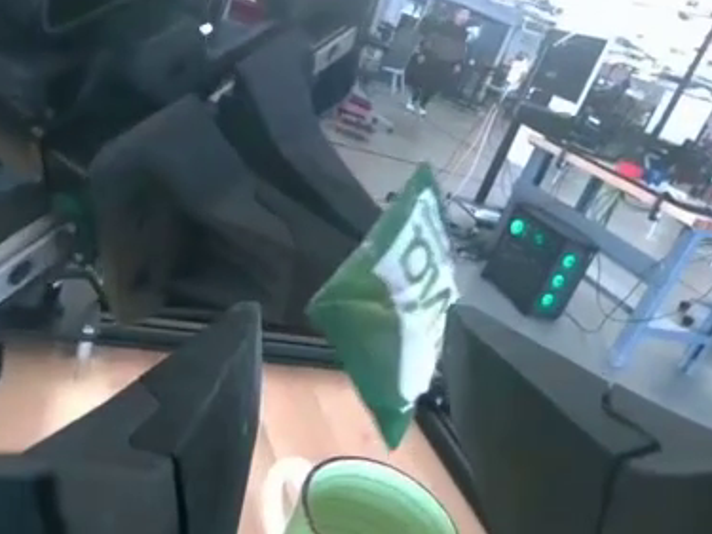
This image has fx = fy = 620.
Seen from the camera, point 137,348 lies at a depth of 0.546 m.
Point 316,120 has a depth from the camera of 0.169 m.
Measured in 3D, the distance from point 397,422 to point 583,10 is 4.797 m.
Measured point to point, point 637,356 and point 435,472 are 3.269 m apart.
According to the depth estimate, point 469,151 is 4.759 m from the camera.
